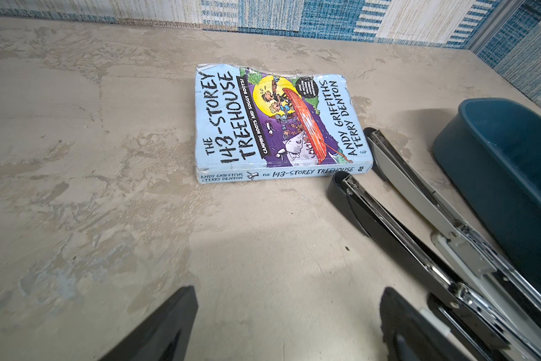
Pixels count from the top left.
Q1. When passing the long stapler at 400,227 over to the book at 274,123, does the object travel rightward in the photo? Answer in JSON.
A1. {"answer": "no"}

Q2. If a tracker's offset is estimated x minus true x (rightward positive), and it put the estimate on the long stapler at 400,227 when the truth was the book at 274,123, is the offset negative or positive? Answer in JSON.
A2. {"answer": "positive"}

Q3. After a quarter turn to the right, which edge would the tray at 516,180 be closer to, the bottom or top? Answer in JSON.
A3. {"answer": "bottom"}

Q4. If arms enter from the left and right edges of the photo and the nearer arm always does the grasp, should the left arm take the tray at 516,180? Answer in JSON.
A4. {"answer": "no"}

